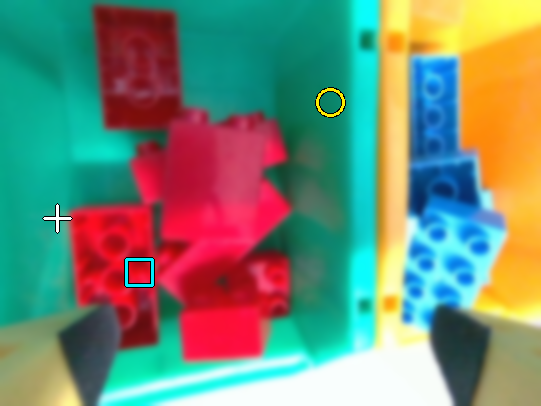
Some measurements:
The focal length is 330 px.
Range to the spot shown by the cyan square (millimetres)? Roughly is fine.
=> 144
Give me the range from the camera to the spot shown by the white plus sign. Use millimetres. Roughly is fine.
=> 129
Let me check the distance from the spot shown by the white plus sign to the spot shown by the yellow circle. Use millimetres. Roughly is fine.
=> 115
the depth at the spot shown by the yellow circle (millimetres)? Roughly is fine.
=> 119
